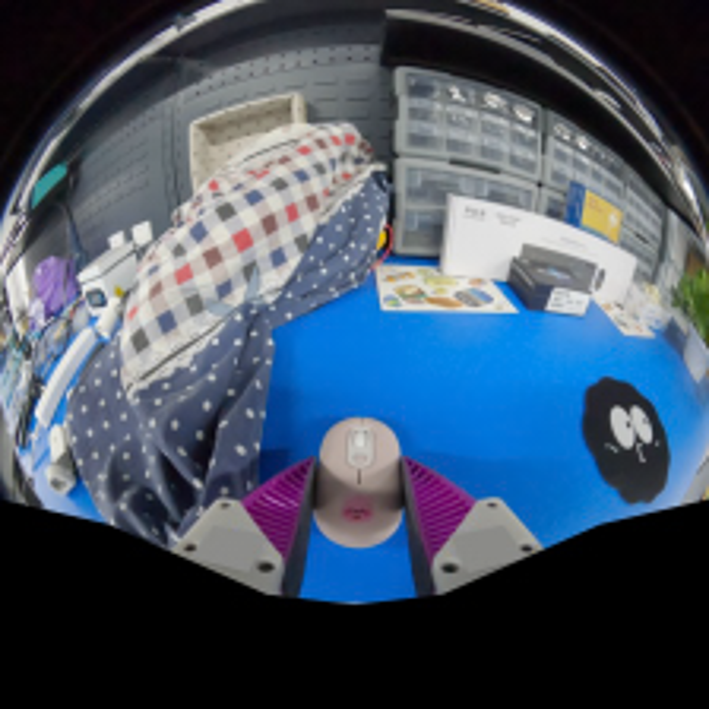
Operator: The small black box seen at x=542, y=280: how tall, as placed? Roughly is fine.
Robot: about 3 in
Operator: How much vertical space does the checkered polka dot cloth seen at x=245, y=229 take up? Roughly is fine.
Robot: about 9 in
